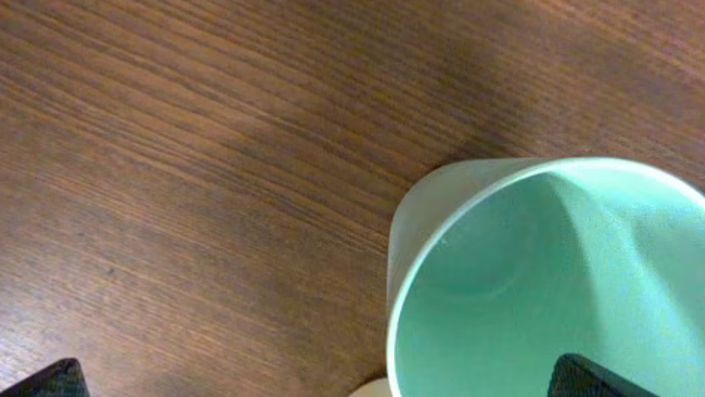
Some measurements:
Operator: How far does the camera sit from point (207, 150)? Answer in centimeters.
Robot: 17.8 centimeters
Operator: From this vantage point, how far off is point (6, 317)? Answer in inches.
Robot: 7.4 inches
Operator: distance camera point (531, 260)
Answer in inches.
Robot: 7.1 inches
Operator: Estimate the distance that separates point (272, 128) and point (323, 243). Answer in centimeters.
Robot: 4.7 centimeters
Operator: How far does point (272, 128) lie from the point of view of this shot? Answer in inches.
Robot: 7.0 inches
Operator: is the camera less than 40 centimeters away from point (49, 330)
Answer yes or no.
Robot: yes
